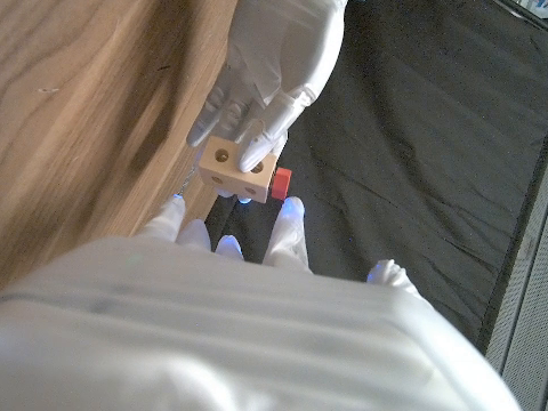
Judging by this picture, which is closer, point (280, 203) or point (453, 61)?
point (280, 203)

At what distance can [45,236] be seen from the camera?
0.630 ft

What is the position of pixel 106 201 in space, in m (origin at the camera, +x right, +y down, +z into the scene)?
(-0.170, -0.004, 0.247)

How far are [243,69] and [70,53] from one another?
13.2 cm

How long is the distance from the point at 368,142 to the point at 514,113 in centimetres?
47.5

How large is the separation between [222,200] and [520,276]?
1.548 m

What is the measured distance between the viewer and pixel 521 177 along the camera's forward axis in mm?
808

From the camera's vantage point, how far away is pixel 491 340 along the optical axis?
716 millimetres

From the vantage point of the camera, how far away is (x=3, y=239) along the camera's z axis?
16.0cm

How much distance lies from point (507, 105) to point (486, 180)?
0.795ft

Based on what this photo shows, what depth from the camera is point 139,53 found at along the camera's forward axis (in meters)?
0.208

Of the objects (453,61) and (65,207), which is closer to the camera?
(65,207)

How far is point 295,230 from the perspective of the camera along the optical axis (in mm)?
141

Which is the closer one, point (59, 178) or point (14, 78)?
point (14, 78)

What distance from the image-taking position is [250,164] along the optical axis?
0.195 meters

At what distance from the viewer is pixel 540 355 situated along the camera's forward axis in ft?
3.901

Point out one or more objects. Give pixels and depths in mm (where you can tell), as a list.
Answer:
- screw [281,182]
- wooden block [231,167]: 190 mm

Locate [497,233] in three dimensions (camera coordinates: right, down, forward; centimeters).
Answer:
(63.9, 7.6, 77.1)
